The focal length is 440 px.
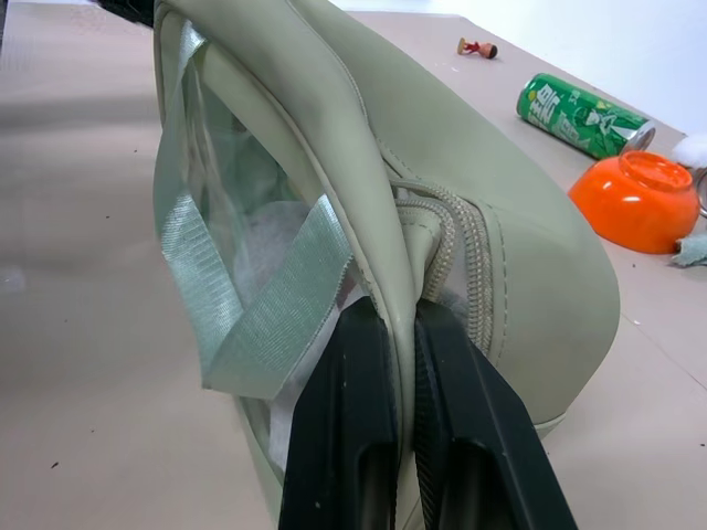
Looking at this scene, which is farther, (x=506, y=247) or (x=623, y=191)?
(x=623, y=191)

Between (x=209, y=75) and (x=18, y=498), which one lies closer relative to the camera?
(x=209, y=75)

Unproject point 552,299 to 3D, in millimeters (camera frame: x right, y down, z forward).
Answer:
(48, 8, 103)

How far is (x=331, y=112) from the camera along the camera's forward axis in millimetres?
97

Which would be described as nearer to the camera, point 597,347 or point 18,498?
point 597,347

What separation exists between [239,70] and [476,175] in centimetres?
7.0

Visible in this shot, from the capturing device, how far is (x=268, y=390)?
0.117 metres

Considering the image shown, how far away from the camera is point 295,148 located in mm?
107

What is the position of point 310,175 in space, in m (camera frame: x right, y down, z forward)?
(-0.009, -0.021, 0.104)

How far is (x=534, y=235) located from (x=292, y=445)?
0.071 meters

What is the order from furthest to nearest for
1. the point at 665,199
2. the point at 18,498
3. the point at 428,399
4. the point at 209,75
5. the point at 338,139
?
the point at 665,199, the point at 18,498, the point at 209,75, the point at 338,139, the point at 428,399

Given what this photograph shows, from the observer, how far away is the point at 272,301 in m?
0.108

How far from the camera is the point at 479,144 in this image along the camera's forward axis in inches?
4.61

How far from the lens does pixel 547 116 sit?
1.659ft

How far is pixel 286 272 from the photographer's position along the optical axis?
0.102 meters

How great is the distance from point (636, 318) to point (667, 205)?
11.4 cm

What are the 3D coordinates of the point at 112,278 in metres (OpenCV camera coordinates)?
(-0.143, 0.009, 0.264)

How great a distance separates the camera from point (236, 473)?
0.626 ft

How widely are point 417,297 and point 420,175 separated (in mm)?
37

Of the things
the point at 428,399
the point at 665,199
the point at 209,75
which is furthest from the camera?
the point at 665,199

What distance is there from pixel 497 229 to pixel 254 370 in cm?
7.1

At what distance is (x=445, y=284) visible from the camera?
97 millimetres

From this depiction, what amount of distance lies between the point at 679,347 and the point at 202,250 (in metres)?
0.316
